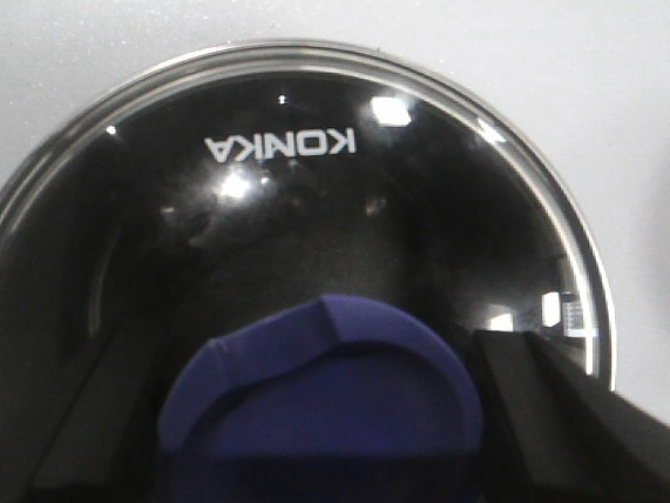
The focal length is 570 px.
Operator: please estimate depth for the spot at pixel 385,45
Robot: Somewhere near 9 inches.
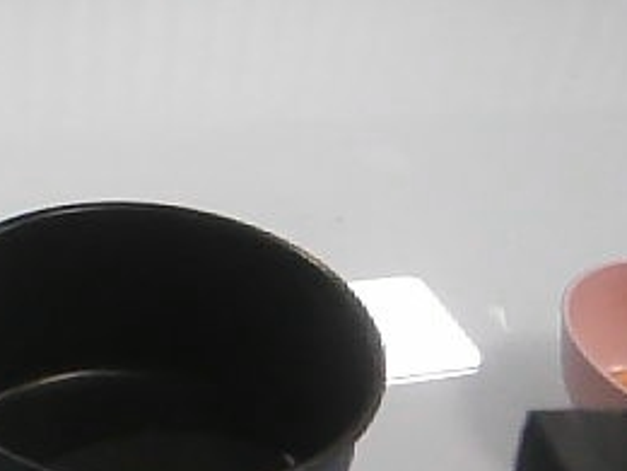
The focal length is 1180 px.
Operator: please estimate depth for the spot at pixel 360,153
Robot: Somewhere near 30 inches.
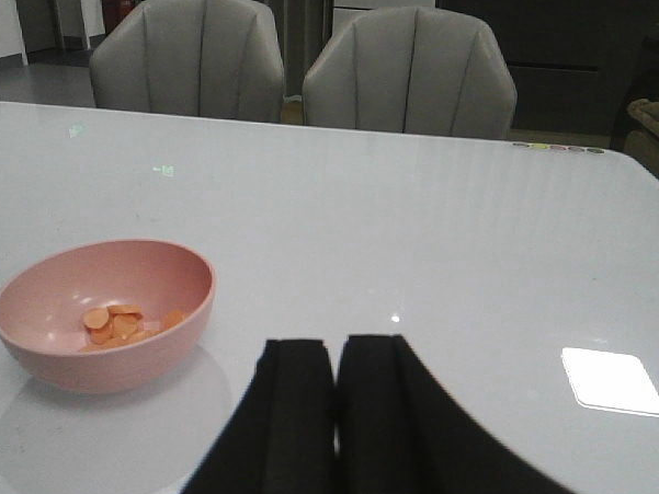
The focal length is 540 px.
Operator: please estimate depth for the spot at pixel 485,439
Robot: Somewhere near 3 inches.
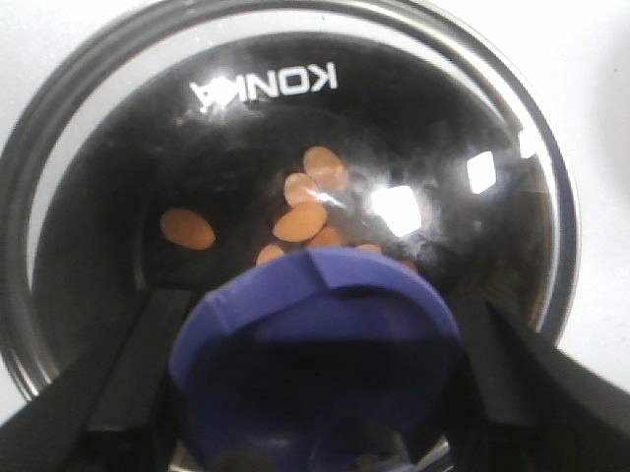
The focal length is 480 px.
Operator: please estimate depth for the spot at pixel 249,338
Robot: Somewhere near 3 inches.
